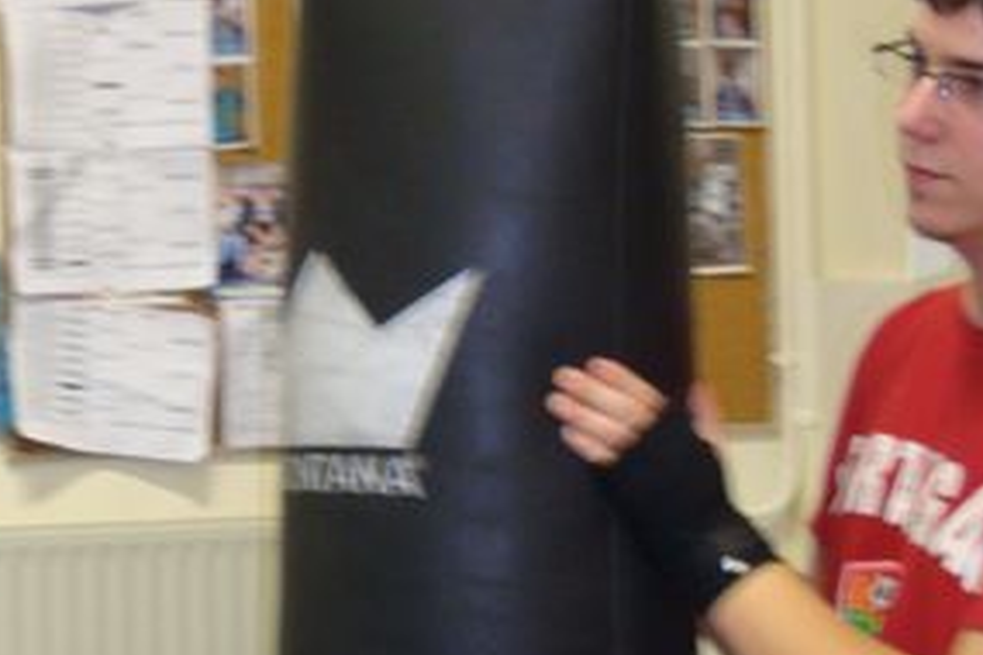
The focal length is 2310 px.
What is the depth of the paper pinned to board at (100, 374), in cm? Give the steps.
Edges: (8, 380), (216, 380)
Physical size ≈ 27.2 cm
Size in pixels = 216 − 8 = 208 px
Depth = focal length × physical size ÷ size in pixels = 2310 × 27.2 ÷ 208 = 302.1 cm
